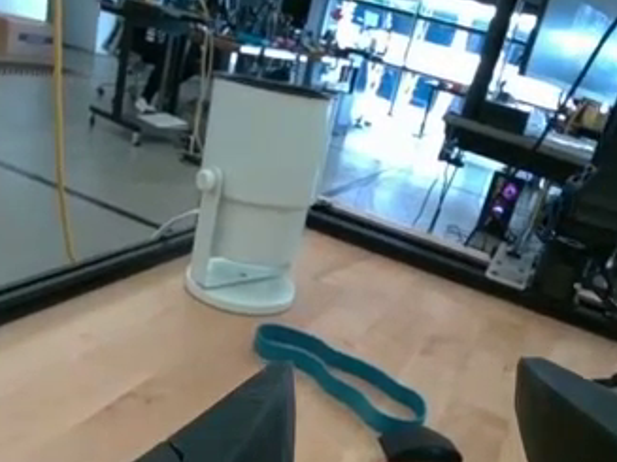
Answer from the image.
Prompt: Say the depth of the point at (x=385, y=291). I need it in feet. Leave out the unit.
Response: 2.2

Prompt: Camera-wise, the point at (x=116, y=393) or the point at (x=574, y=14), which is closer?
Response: point at (x=116, y=393)

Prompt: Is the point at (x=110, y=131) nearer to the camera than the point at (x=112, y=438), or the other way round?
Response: point at (x=112, y=438)

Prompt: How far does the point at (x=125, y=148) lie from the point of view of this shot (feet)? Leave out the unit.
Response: 13.1

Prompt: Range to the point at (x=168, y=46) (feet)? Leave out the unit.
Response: 14.1

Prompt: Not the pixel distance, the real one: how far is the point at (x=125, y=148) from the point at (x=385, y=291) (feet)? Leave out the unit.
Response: 11.8

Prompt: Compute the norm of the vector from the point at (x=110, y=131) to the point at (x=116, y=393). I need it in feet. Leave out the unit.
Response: 13.7

